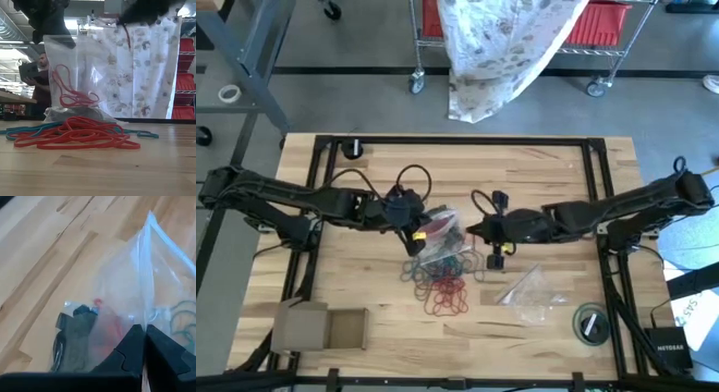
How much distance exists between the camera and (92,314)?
0.874 feet

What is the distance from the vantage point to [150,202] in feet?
1.404

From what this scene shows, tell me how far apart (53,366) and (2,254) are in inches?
9.13

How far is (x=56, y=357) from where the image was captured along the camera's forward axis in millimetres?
233

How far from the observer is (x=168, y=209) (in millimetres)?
418

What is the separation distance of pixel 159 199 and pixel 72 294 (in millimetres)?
293

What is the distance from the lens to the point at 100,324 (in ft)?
0.851

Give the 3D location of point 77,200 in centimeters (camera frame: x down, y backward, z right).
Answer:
(-19.6, -43.3, -4.1)

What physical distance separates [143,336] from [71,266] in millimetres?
279

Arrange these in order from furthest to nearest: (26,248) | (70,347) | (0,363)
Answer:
(26,248), (0,363), (70,347)

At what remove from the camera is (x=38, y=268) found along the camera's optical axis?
1.149 ft

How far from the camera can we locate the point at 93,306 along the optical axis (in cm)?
31.0

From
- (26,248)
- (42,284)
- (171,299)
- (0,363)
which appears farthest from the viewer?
(26,248)

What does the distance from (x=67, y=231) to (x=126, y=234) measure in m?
0.110

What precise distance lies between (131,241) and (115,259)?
51mm

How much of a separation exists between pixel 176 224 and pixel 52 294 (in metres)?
0.278

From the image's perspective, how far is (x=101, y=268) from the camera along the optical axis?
0.347 m

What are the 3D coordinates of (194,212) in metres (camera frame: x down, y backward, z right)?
(-0.173, -0.412, 0.205)

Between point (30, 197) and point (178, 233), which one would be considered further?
point (30, 197)

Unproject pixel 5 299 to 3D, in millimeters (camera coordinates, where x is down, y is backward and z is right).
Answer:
(8, -323, -140)

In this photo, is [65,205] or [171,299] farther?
[65,205]

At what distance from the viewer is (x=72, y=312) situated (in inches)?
10.51

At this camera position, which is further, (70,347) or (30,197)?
(30,197)
